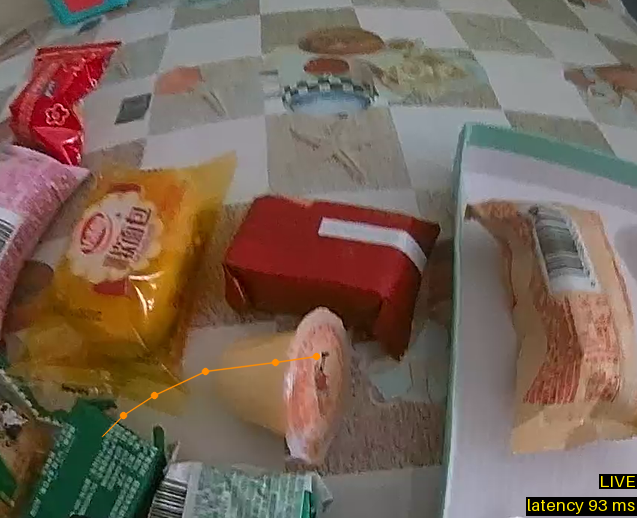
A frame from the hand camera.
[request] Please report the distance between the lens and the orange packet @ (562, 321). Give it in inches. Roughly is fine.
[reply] 5 inches
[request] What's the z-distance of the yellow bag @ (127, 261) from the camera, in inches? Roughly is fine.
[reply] 6 inches
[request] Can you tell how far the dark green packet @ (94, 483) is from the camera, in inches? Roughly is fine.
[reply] 5 inches
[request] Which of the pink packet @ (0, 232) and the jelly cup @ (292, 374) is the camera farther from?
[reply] The pink packet
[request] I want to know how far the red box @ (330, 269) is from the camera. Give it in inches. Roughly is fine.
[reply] 6 inches
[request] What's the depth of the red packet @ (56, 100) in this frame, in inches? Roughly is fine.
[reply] 8 inches
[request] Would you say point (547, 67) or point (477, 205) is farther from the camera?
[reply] Point (547, 67)
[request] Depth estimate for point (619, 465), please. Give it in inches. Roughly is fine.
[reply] 5 inches
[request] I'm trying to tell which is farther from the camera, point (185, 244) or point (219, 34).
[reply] Point (219, 34)
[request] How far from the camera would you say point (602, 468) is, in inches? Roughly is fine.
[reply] 5 inches
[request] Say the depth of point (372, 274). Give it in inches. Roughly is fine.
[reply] 6 inches
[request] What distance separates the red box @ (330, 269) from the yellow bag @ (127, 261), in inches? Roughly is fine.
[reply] 3 inches
